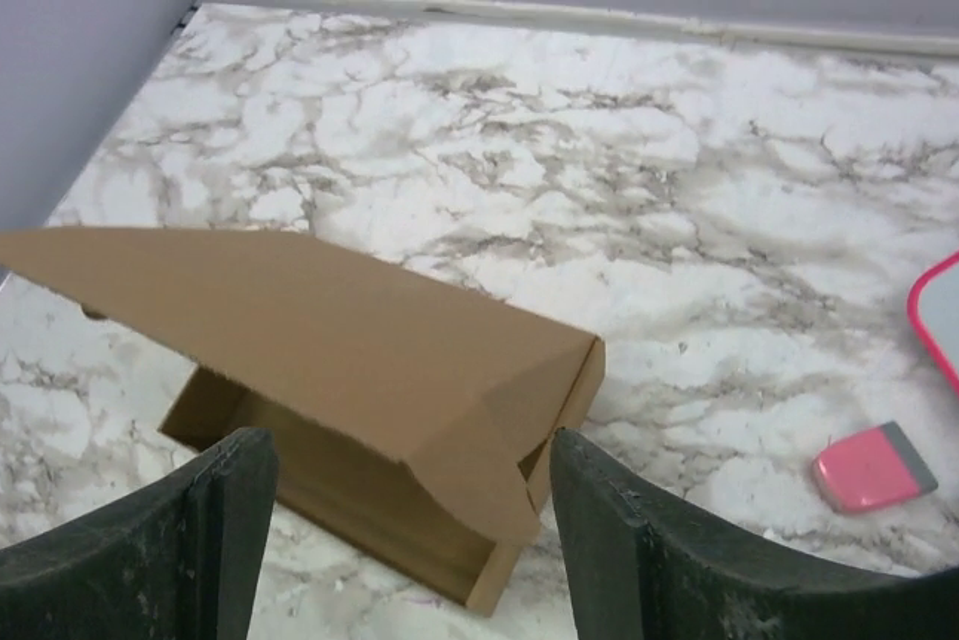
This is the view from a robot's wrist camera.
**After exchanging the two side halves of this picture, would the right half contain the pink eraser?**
no

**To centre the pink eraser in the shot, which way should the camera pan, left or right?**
right

